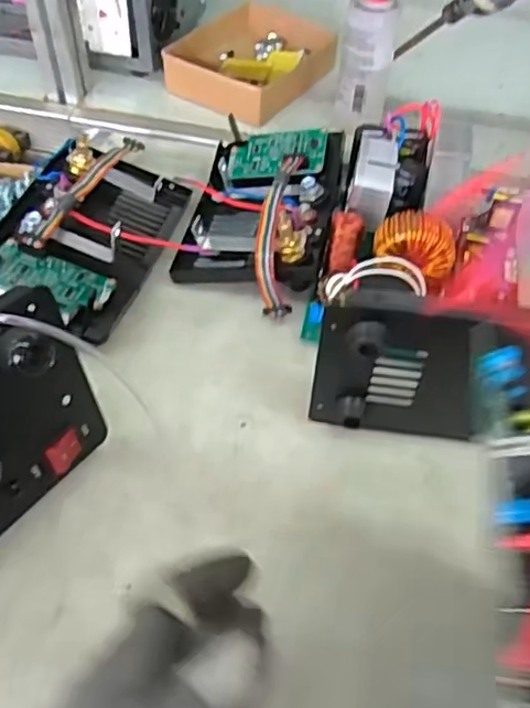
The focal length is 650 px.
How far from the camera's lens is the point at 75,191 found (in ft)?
1.862

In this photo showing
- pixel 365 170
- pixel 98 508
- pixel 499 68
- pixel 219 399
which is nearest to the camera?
pixel 98 508

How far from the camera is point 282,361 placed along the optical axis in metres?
0.501

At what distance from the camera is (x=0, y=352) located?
363 millimetres

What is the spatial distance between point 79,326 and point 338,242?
21.4 cm

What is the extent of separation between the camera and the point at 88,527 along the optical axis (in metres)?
0.414

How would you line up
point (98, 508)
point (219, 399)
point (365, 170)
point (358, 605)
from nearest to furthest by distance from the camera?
1. point (358, 605)
2. point (98, 508)
3. point (219, 399)
4. point (365, 170)

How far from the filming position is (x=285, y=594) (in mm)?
390

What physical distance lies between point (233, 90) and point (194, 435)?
40.7cm

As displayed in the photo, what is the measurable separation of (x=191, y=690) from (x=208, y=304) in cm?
34.0

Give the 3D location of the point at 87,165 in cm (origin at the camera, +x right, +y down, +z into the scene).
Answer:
(-16.0, -16.9, 57.8)

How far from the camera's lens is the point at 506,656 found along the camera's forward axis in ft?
0.588

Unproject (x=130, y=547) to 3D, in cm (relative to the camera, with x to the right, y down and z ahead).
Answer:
(-8.3, 11.9, 41.2)

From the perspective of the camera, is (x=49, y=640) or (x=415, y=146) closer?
(x=49, y=640)

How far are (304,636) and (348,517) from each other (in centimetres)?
7.8

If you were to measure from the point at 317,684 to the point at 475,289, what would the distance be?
32.7 centimetres

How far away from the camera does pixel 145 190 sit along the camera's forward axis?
23.88 inches

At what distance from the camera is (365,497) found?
42.6 cm

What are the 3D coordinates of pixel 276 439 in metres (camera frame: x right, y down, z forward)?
(0.008, 0.059, 0.460)

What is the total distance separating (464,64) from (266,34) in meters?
0.246

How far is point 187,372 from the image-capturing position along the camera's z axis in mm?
493

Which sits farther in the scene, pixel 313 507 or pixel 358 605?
pixel 313 507

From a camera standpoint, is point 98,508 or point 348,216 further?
point 348,216
